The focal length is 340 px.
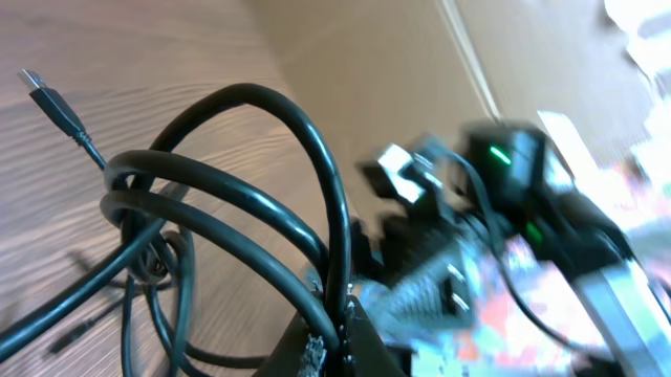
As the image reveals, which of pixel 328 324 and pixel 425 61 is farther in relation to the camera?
pixel 425 61

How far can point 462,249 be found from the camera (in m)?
0.224

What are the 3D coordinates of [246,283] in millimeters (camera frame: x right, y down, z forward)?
(-131, 137, 496)

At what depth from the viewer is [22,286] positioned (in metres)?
0.273

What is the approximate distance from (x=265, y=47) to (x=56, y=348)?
2.633 feet

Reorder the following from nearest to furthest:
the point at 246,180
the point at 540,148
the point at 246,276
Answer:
1. the point at 540,148
2. the point at 246,276
3. the point at 246,180

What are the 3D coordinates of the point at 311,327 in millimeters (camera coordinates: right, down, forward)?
(-5, 29, 71)

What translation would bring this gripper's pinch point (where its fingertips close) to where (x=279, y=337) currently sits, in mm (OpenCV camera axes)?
(-85, 189, 413)

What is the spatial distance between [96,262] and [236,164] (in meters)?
0.287

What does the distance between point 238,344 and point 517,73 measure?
800 millimetres

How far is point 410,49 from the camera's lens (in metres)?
0.828

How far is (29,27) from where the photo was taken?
0.364 metres

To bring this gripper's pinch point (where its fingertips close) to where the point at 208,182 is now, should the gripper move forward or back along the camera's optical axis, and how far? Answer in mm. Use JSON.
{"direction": "back", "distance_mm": 19}

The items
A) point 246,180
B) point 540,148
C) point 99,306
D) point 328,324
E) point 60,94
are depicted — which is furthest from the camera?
point 246,180

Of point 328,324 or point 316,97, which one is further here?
point 316,97

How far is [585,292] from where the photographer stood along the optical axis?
31.3cm

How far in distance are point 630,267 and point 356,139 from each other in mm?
705

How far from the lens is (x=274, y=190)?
25.90 inches

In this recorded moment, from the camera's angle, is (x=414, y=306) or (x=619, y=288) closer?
(x=414, y=306)

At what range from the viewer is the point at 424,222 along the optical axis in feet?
0.883

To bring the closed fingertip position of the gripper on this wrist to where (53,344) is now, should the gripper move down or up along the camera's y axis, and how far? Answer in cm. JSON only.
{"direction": "down", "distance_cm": 9.3}

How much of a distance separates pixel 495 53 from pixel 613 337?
0.655m

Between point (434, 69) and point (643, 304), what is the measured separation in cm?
65.8

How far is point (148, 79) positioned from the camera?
48.6 centimetres

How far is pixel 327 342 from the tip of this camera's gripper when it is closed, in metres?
0.022

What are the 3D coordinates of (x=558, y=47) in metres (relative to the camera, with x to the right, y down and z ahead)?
(0.492, -0.315, 0.749)

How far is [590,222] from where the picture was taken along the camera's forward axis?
0.285 m
